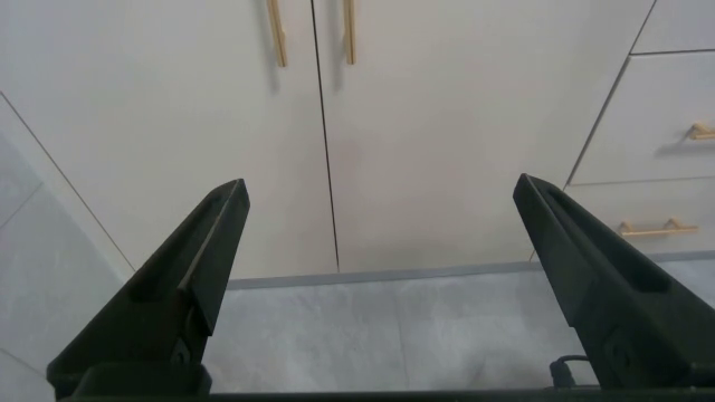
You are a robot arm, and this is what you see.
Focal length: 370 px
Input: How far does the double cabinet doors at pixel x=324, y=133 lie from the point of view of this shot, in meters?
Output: 0.509
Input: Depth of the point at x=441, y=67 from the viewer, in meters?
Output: 0.452
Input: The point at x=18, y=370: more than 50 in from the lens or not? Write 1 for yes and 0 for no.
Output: 0
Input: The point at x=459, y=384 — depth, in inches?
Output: 26.7
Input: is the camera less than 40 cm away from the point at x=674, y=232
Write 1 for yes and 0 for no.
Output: 0
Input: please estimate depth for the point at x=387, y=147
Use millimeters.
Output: 530
